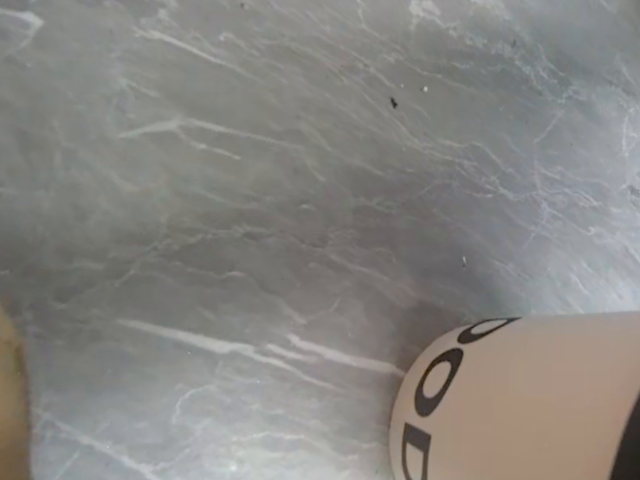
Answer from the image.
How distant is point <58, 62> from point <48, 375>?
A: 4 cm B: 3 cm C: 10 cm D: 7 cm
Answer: D
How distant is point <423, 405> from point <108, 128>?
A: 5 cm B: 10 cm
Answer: B
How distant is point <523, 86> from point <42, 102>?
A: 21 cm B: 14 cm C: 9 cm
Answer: B
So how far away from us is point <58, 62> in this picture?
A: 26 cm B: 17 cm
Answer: B
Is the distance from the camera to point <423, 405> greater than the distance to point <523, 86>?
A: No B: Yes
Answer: A
